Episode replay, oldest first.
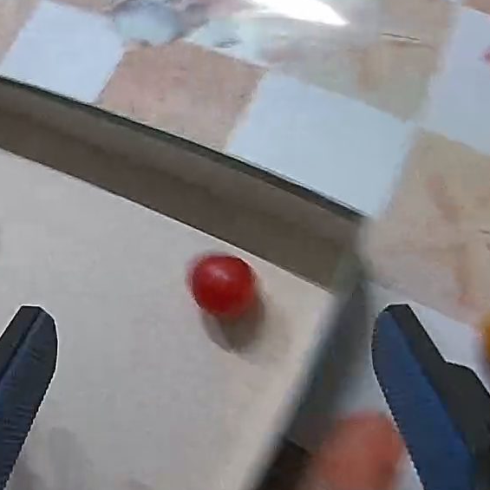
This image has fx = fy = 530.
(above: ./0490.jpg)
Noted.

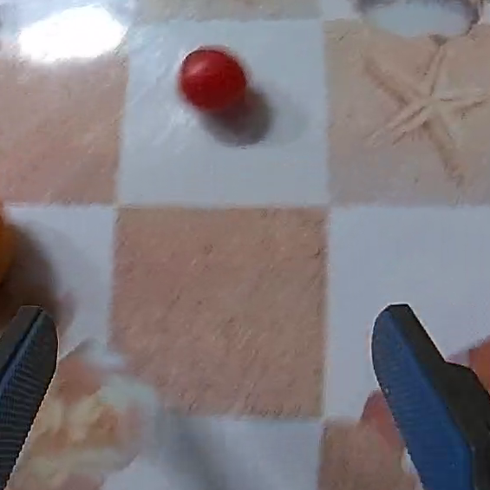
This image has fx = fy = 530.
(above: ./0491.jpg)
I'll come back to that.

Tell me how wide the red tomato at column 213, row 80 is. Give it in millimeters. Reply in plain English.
For the red tomato at column 213, row 80, the width is 21 mm.
